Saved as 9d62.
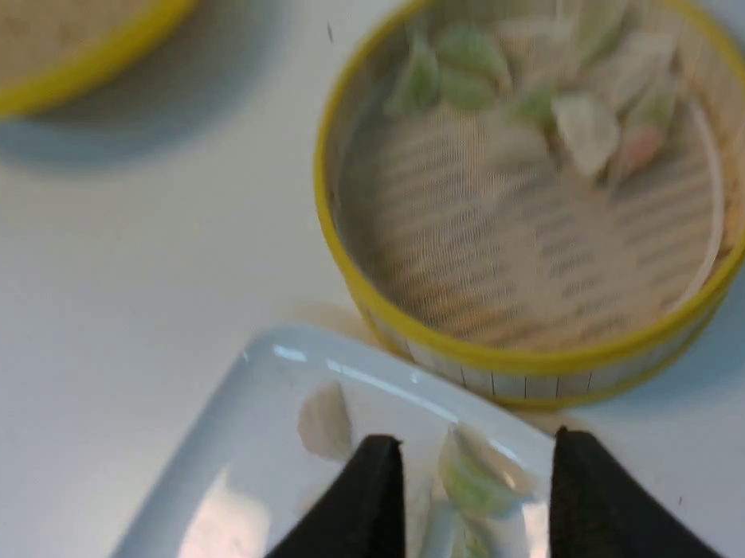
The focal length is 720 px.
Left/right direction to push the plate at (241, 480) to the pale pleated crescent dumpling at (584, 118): right.
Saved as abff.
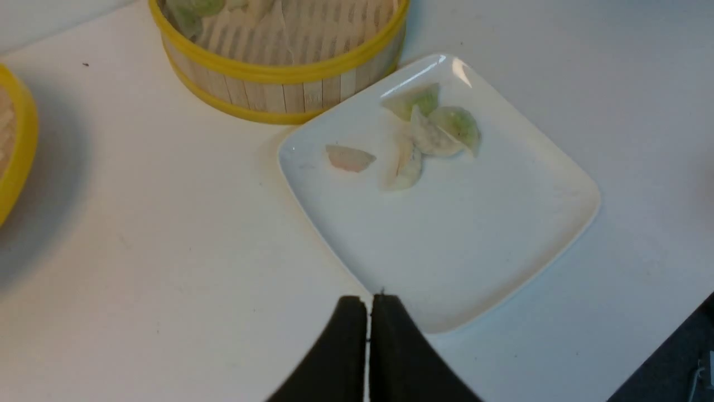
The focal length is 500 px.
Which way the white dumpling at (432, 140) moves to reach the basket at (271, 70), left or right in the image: left.
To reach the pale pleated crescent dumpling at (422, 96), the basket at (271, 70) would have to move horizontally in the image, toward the right.
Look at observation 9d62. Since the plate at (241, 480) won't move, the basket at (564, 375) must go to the left in the image to meet it.
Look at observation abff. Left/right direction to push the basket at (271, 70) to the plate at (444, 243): right.
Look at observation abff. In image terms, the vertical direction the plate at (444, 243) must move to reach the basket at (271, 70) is up.
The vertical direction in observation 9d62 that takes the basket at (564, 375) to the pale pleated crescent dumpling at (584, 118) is up.
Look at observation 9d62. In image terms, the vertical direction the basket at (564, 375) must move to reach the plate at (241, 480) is down.
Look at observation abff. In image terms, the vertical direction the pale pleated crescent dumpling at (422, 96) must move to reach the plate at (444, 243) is down.
